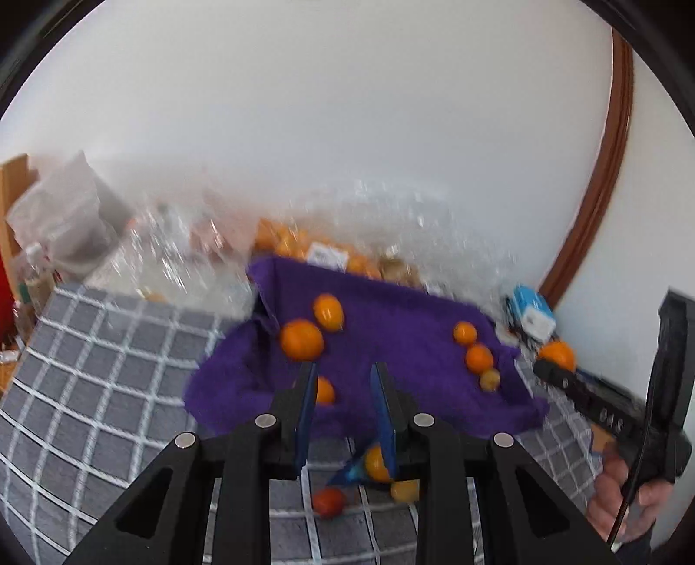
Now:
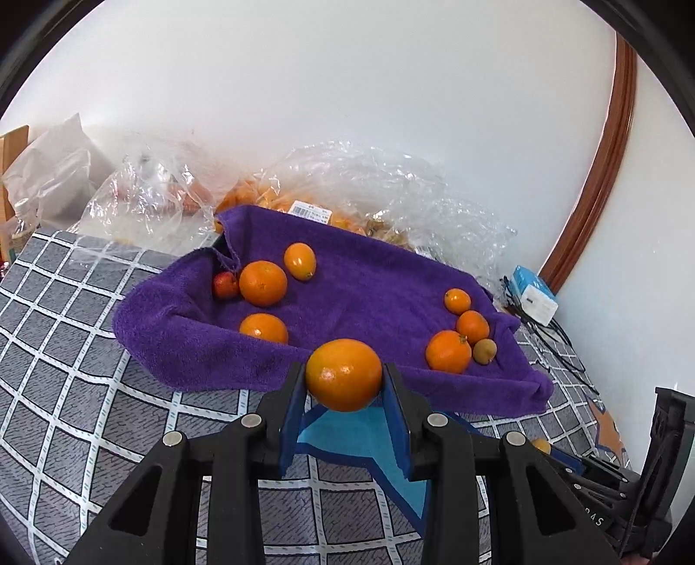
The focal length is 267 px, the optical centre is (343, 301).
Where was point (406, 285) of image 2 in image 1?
[419, 322]
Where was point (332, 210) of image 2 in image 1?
[348, 251]
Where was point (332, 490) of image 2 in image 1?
[378, 509]
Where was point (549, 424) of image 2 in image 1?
[545, 438]
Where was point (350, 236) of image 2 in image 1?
[368, 281]
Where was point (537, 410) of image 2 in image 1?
[535, 427]
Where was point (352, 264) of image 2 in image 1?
[372, 307]
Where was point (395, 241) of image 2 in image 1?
[410, 283]
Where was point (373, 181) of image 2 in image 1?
[384, 220]
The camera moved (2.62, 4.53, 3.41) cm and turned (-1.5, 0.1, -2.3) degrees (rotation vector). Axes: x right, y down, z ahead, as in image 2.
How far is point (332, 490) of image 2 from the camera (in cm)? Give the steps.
Same point in image 1: (378, 509)
Lens distortion: too large to triangulate
Estimated depth ≈ 12.2 cm
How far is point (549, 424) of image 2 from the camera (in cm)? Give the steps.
Same point in image 1: (545, 438)
Lens distortion: too large to triangulate
Estimated depth ≈ 21.4 cm
